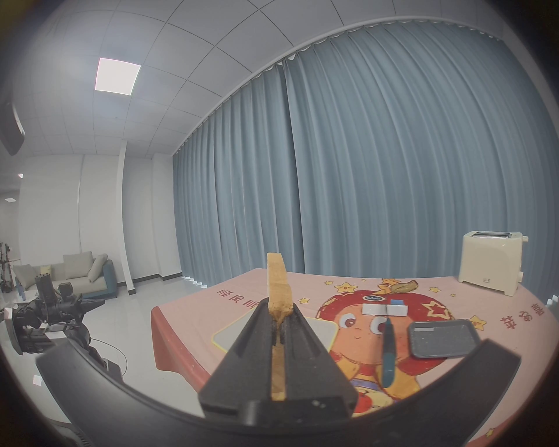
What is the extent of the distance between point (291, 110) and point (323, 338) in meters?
1.558

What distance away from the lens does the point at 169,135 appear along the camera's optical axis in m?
2.266

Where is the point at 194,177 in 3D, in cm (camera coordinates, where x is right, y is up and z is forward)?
(-146.2, 79.0, 230.5)

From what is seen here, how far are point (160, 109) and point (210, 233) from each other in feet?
6.812

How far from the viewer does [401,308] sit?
0.276 m

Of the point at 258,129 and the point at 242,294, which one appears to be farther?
the point at 258,129

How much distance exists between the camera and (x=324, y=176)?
1079 mm

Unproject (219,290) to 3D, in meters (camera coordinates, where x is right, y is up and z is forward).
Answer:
(-0.251, -0.283, 0.577)

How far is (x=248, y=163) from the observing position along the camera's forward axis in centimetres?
154.4

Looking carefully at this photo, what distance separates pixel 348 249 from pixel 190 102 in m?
2.743

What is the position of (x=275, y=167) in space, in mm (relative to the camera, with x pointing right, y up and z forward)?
(-38, 509, 1326)

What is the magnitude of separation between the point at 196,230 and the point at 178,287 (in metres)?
1.187

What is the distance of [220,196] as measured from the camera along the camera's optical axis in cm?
185.5

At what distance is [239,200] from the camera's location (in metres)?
1.654

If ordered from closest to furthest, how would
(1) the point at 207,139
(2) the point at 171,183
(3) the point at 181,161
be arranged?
1. (1) the point at 207,139
2. (3) the point at 181,161
3. (2) the point at 171,183

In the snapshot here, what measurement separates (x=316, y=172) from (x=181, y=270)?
3496mm

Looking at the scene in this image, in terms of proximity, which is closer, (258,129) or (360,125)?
(360,125)

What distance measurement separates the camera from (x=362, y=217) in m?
0.964

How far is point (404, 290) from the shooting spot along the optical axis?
37.8cm

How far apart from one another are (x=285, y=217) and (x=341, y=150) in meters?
0.701

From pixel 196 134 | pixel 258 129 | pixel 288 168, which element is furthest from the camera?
pixel 196 134

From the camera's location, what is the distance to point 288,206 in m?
1.256

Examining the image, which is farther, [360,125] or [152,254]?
[152,254]
